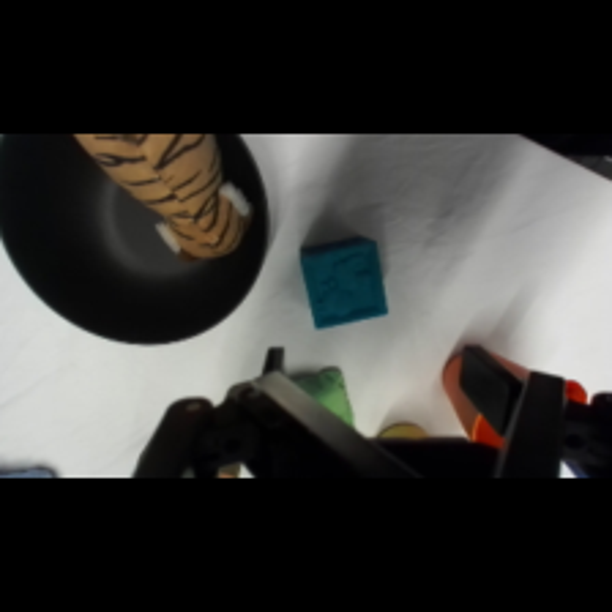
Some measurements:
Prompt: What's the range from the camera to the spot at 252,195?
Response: 23.2 centimetres

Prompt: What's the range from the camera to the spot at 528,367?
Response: 31.8 centimetres

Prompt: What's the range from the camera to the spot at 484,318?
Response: 30.4 centimetres

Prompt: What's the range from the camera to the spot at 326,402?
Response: 28.8 centimetres

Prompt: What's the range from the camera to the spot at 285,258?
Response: 28.5 centimetres

